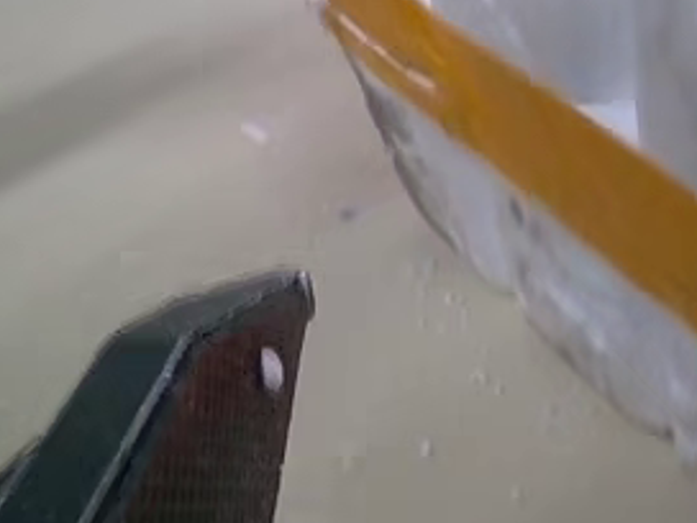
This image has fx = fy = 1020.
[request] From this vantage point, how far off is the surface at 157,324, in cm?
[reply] about 8.6 centimetres
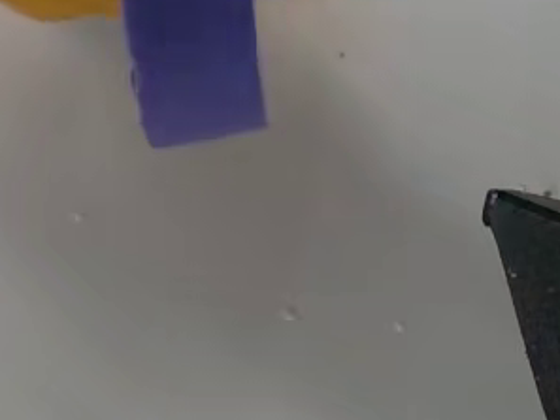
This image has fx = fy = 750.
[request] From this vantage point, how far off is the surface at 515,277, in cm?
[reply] about 10.3 centimetres
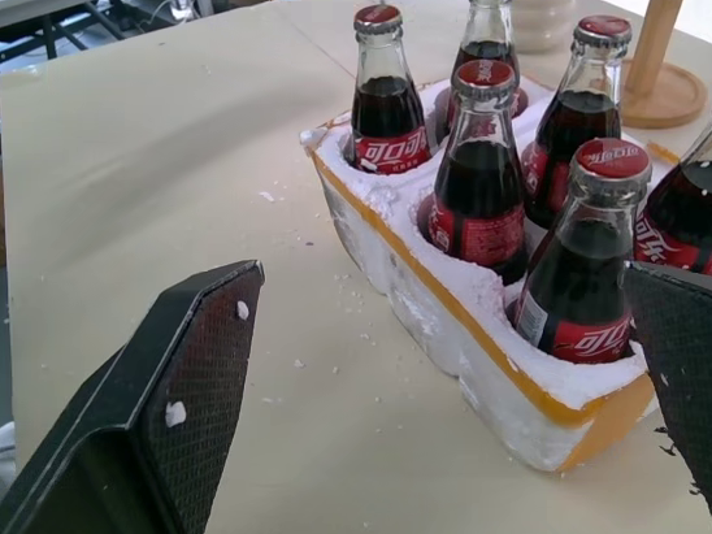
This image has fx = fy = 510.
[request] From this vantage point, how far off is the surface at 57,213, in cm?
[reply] about 49.7 centimetres
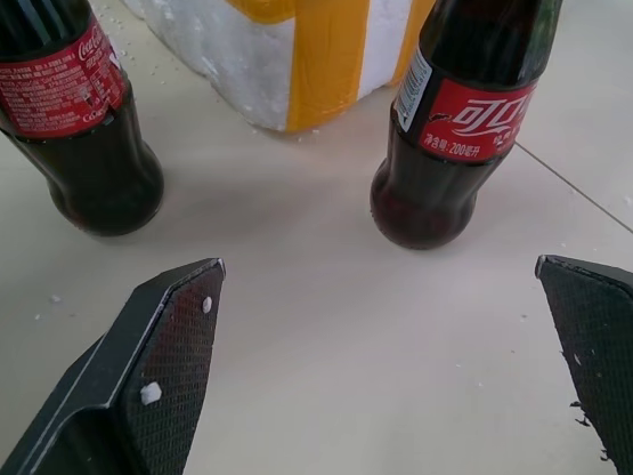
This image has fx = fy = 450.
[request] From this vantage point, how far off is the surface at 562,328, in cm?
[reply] about 9.2 centimetres
